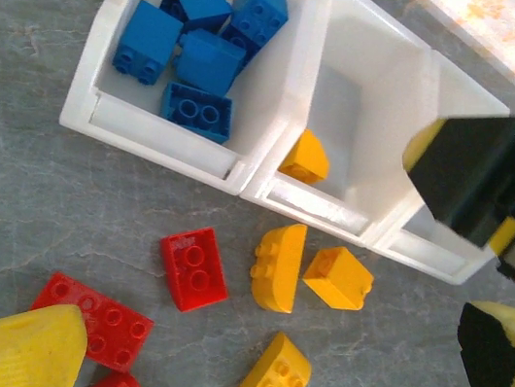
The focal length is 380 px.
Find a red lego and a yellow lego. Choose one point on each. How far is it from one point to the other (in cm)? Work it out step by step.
Red lego: at (194, 276), depth ≈ 24.4 cm
Yellow lego: at (334, 276), depth ≈ 28.7 cm
Offset across the image ≈ 9.8 cm
Depth offset = 28.7 − 24.4 = 4.3 cm
Straight-line distance = √(offset across the image² + depth offset²) = √(9.8² + 4.3²) = 10.7 cm
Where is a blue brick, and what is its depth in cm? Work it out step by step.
Location: (147, 43)
Edges: (131, 75), (162, 12)
Size in the image = √((162 − 131)² + (75 − 12)²) = 70 px
True size ≈ 4.8 cm
Distance from the camera = focal length × true size ÷ size in the image = 380 × 4.8 ÷ 70 = 26.1 cm
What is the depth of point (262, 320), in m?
0.284
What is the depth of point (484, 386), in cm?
8.3
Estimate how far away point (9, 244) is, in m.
0.216
